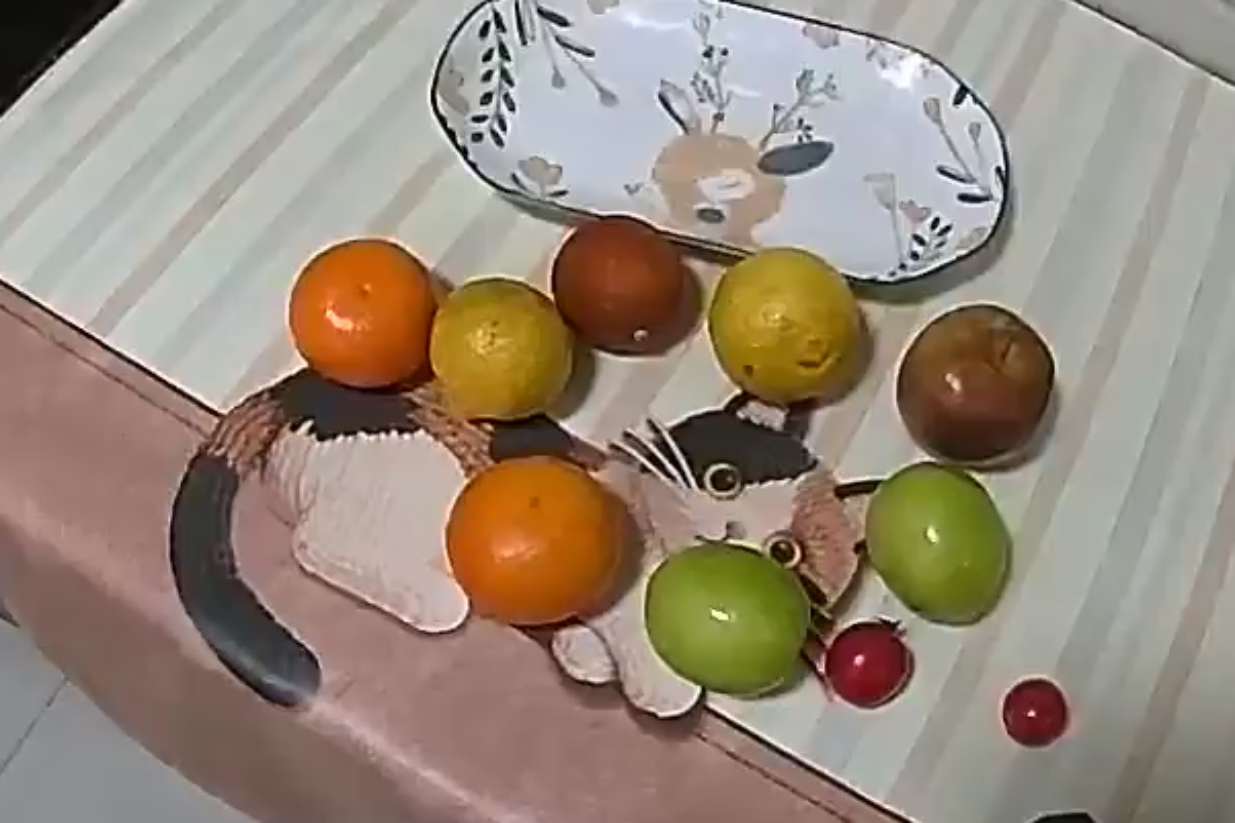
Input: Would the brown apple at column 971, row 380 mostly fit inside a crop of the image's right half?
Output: yes
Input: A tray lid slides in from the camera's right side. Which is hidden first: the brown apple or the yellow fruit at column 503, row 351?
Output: the brown apple
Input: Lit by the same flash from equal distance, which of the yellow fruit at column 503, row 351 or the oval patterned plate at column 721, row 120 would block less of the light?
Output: the yellow fruit
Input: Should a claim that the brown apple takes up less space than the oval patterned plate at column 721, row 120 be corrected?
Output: no
